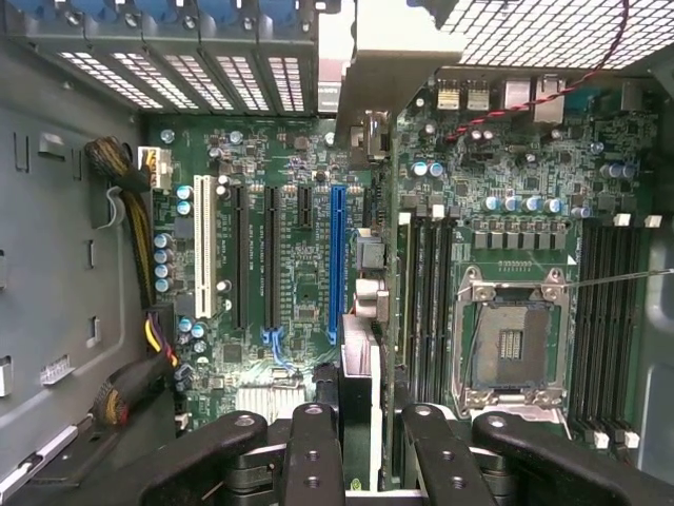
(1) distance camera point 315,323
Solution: Point 315,323 lies at roughly 267 millimeters from the camera.
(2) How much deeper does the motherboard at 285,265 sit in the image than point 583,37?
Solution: The distance from the camera to the motherboard at 285,265 exceeds that to point 583,37 by 80 millimeters.
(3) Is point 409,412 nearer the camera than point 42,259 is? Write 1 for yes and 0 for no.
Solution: 1
